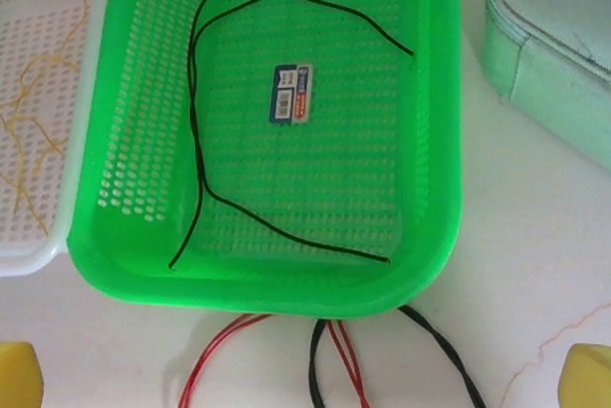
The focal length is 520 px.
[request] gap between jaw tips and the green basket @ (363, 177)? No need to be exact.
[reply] 32 centimetres
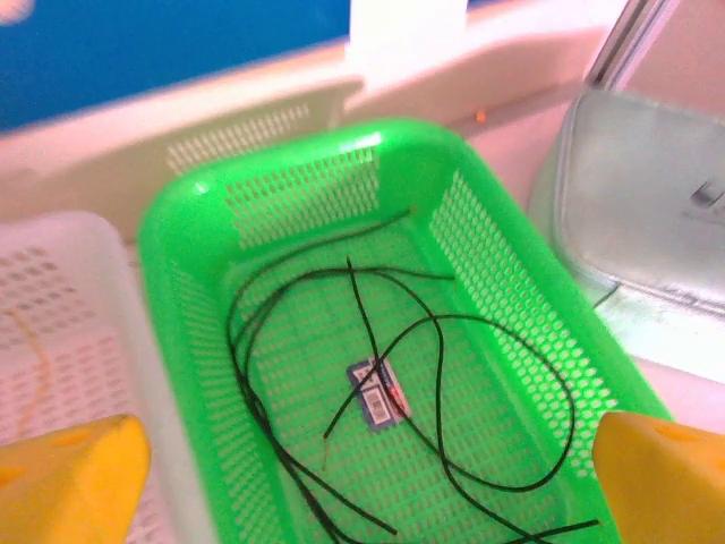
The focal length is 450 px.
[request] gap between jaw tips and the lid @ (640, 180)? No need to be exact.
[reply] 38 centimetres
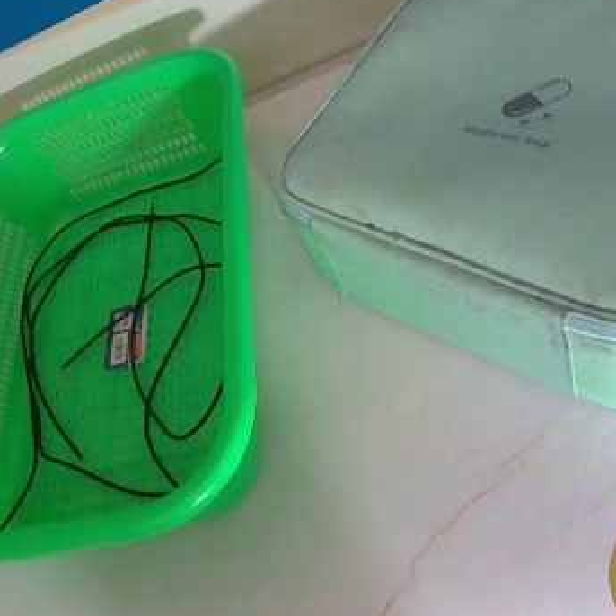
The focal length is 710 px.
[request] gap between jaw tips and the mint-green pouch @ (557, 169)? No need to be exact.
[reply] 33 centimetres
